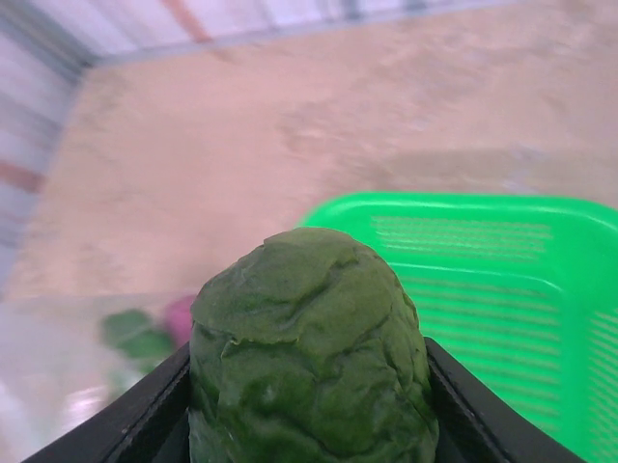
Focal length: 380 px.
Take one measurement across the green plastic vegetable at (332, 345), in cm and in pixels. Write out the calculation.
True span ≈ 4.9 cm
Opposite edges: (190, 345), (424, 345)
Span in the image = 424 − 190 = 234 px
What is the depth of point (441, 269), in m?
0.363
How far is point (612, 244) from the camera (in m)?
0.247
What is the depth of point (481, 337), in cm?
33.3
